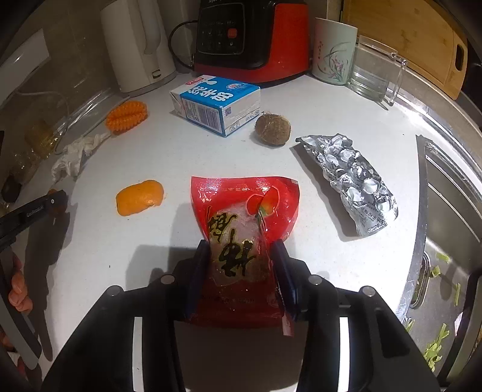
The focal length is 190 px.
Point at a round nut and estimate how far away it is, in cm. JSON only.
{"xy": [273, 129], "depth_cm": 16.9}
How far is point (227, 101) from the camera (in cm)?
17.1
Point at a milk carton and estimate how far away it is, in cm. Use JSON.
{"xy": [215, 104], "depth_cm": 17.0}
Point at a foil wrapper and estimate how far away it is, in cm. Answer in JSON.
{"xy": [351, 178], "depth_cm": 15.6}
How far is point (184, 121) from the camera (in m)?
0.23
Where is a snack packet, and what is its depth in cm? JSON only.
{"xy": [244, 229], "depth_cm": 12.1}
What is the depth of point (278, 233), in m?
0.13
